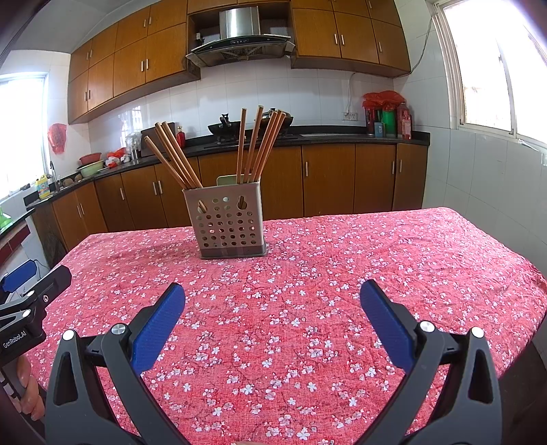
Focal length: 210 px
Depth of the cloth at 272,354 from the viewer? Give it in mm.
205
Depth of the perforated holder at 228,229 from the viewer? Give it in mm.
369
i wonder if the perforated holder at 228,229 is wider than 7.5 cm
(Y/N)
Y.
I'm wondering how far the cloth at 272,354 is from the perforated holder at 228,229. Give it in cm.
22.7
